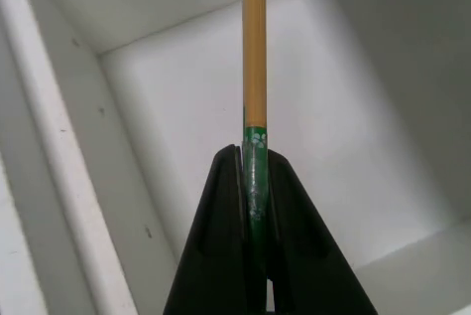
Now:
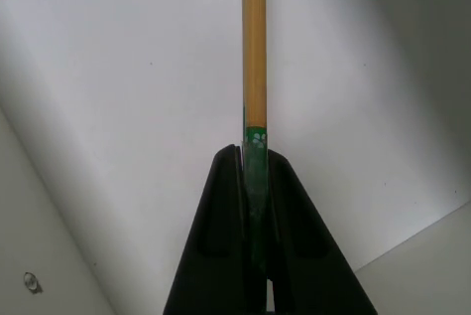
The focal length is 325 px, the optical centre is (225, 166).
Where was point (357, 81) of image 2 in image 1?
[367, 131]
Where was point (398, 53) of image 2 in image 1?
[398, 113]
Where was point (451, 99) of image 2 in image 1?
[439, 149]
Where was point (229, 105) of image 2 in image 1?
[275, 140]
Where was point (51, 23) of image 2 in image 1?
[162, 79]
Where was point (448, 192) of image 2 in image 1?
[435, 216]
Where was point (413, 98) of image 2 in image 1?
[409, 146]
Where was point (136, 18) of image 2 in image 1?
[217, 79]
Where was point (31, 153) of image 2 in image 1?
[138, 161]
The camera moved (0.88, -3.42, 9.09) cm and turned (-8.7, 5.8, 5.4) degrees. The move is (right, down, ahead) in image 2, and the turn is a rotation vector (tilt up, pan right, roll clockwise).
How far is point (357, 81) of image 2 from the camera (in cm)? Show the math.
Match in image 1: (367, 131)
Lens distortion: small
Without the rotation = (367, 131) rotated by (8.7, -5.8, -5.4) degrees = (327, 70)
Shift in x = 327 − 357 = -30 px
Pixels from centre = 327 − 225 = 102 px
Depth = (focal length × move right − pixels from centre × move ahead) ÷ shift = (325 × 0.88 − 102 × 9.09) ÷ (-30) = (286 − 927.18) ÷ (-30) = -641.18 ÷ (-30) = 21.4 cm
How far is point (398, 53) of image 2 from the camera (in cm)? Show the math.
Match in image 1: (398, 113)
Lens distortion: small
Without the rotation = (398, 113) rotated by (8.7, -5.8, -5.4) degrees = (356, 50)
Shift in x = 356 − 398 = -42 px
Pixels from centre = 356 − 225 = 131 px
Depth = (focal length × move right − pixels from centre × move ahead) ÷ shift = (325 × 0.88 − 131 × 9.09) ÷ (-42) = (286 − 1190.79) ÷ (-42) = -904.79 ÷ (-42) = 21.5 cm
